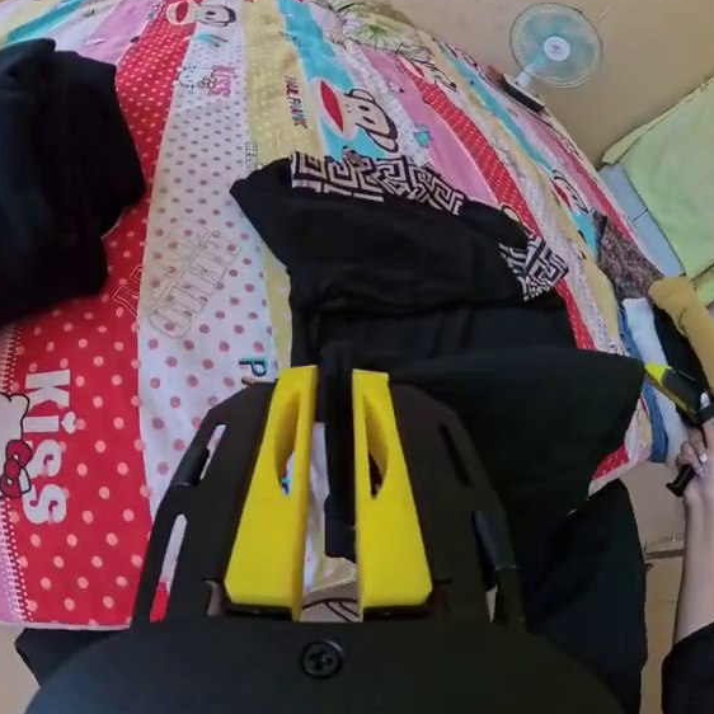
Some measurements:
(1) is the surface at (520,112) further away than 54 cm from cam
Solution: yes
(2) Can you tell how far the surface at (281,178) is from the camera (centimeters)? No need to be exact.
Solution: 38 cm
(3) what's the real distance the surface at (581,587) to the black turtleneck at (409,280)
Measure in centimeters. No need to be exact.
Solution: 49 cm
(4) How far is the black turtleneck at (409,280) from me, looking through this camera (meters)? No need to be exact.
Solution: 0.40 m
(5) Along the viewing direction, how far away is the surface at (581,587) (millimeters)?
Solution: 395 mm
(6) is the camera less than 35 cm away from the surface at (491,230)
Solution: no
